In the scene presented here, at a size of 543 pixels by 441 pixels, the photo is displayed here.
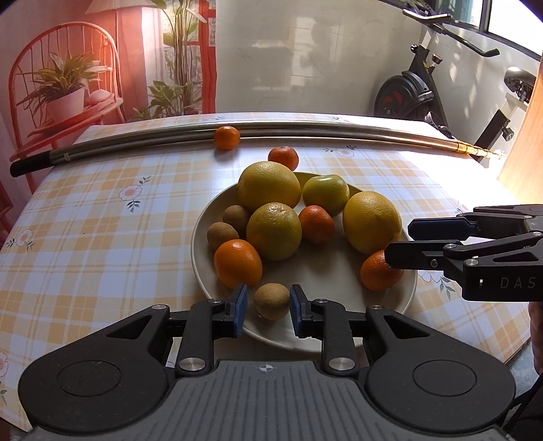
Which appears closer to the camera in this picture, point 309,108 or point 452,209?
point 452,209

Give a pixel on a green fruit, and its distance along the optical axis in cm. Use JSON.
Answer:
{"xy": [325, 193], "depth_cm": 23.2}

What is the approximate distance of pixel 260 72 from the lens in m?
1.22

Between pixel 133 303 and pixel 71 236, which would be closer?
pixel 133 303

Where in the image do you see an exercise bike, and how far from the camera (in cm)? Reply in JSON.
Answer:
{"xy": [407, 92], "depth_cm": 103.4}

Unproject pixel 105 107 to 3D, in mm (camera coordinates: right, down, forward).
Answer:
(-561, -422, 675)

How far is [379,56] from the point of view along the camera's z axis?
3.914ft

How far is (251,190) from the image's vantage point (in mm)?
222

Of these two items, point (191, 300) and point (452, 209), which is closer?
point (191, 300)

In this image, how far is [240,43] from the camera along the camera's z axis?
1.07 m

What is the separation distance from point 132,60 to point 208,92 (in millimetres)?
443

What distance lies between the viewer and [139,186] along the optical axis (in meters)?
0.29

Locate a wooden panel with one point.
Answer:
[522,135]

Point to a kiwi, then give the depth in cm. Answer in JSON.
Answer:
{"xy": [271, 301], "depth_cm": 14.9}

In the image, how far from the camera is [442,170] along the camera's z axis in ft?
1.25

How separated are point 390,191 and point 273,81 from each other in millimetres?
1252

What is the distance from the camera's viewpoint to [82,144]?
12.91 inches

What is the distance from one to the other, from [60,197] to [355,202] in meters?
0.37

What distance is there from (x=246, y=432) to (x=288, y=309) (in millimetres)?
118

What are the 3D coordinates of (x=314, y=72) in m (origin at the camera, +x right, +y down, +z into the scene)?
(0.277, -0.920, 1.262)

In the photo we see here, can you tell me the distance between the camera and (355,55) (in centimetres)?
119.4

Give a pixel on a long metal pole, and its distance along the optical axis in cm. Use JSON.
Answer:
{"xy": [305, 130], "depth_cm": 39.0}

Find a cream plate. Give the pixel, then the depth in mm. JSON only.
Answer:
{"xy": [200, 257], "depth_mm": 194}
